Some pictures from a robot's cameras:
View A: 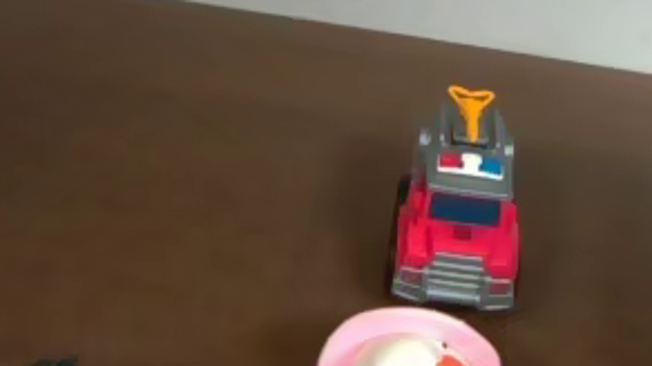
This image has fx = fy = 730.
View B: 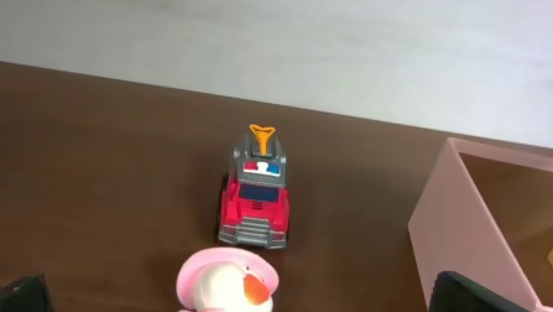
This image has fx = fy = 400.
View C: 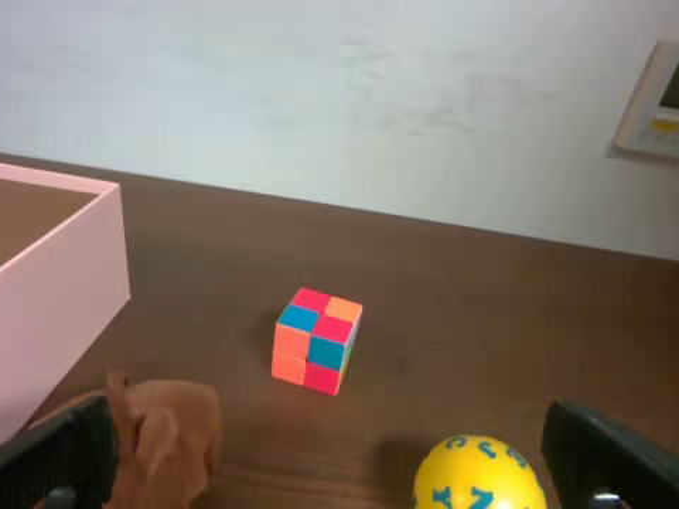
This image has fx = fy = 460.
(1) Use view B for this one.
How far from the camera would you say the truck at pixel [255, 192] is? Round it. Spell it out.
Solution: thirty-two centimetres
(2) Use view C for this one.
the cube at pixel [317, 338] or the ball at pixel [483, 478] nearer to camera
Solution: the ball
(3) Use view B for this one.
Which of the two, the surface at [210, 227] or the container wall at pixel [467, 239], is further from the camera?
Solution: the surface at [210, 227]
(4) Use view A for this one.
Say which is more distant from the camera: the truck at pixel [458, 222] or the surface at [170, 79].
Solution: the surface at [170, 79]
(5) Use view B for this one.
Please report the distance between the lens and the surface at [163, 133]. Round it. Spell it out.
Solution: forty-nine centimetres
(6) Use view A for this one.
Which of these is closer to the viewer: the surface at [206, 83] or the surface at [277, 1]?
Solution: the surface at [206, 83]
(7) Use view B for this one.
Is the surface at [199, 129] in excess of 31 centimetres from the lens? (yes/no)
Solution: yes
